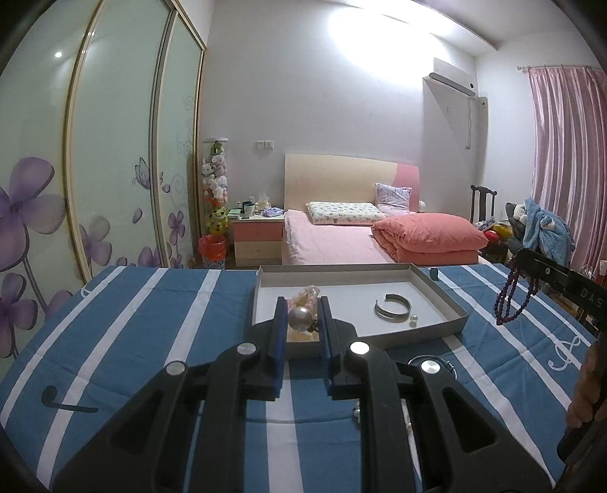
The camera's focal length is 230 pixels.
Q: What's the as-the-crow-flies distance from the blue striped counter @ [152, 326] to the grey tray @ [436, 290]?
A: 49.5 cm.
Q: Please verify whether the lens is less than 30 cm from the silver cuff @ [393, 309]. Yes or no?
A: No.
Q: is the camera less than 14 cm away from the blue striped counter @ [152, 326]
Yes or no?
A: No.
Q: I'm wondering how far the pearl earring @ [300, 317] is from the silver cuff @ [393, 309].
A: 31.0 cm.
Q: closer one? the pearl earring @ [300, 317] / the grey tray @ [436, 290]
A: The pearl earring.
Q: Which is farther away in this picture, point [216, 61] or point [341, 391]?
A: Point [216, 61].
